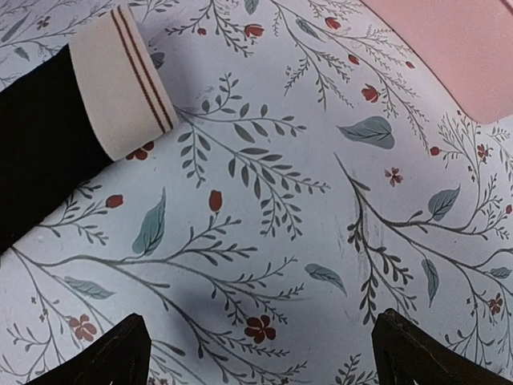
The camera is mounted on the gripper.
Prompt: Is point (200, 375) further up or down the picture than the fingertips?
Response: Down.

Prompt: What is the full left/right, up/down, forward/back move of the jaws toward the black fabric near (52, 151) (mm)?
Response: Left by 101 mm / up by 59 mm / forward by 42 mm.

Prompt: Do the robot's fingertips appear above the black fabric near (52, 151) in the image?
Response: No.

